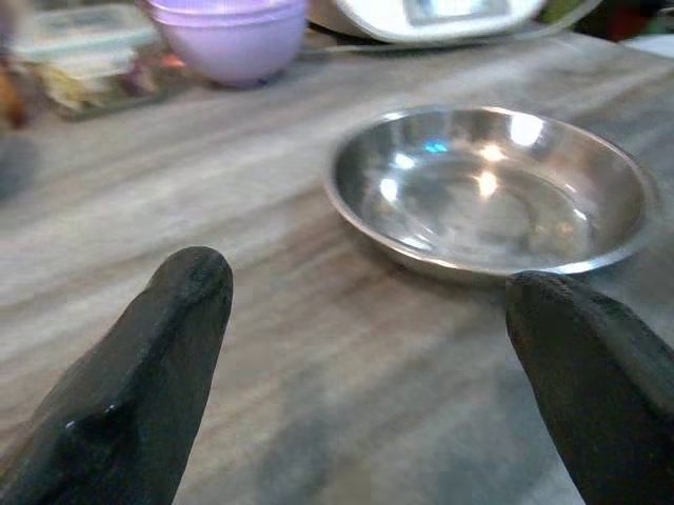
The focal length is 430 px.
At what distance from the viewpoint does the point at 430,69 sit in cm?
41.1

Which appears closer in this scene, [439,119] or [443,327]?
[443,327]

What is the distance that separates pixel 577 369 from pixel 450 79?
37.0 centimetres

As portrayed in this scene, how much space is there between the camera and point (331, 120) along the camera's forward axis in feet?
1.10

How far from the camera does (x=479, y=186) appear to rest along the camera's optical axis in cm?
25.0

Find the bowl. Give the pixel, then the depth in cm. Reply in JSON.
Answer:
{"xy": [491, 189], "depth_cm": 24.8}

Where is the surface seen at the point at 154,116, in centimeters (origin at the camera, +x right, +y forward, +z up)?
(-15.5, 35.6, 11.2)

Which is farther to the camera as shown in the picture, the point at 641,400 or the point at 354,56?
the point at 354,56

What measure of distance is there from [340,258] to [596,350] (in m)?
0.15

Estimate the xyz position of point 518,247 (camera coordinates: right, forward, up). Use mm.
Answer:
(88, 212, 2)

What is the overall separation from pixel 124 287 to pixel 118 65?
0.24 m

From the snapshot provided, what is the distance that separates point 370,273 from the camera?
20.3 centimetres

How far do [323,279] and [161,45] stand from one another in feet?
0.97

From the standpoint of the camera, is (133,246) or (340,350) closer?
(340,350)

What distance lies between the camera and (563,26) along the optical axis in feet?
1.64

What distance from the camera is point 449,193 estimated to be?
0.25 meters

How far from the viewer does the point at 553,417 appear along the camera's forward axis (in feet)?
0.27

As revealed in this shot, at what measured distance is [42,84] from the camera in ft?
1.13
